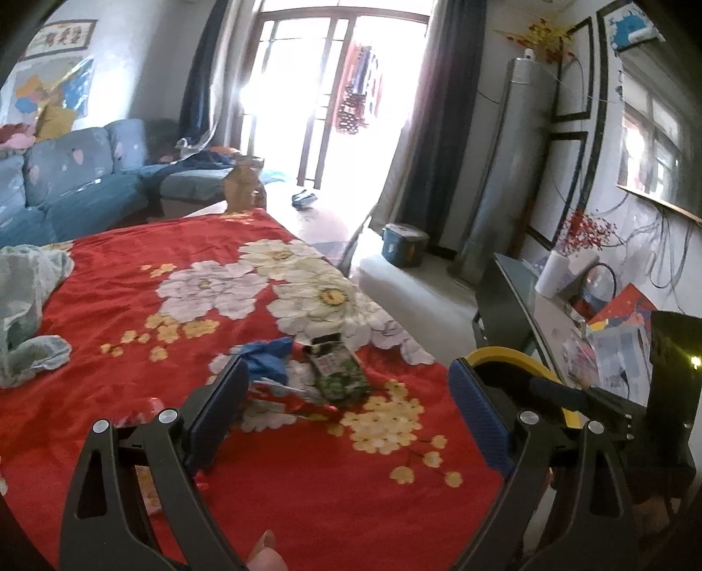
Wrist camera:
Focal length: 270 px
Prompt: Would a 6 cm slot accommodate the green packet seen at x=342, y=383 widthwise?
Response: Yes

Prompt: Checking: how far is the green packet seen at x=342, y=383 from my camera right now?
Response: 25.4 cm

